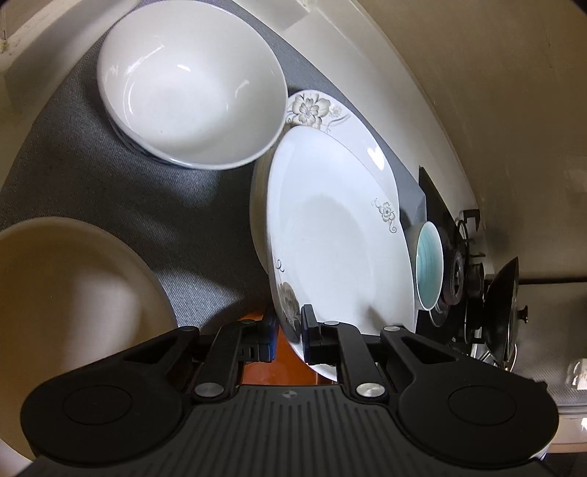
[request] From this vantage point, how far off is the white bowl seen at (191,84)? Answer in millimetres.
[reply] Looks like 156 mm.
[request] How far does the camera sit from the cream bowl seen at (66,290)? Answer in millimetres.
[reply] I'd say 107 mm.
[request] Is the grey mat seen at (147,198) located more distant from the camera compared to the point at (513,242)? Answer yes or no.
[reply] No
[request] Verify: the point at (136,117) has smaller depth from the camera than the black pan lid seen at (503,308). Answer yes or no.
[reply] Yes
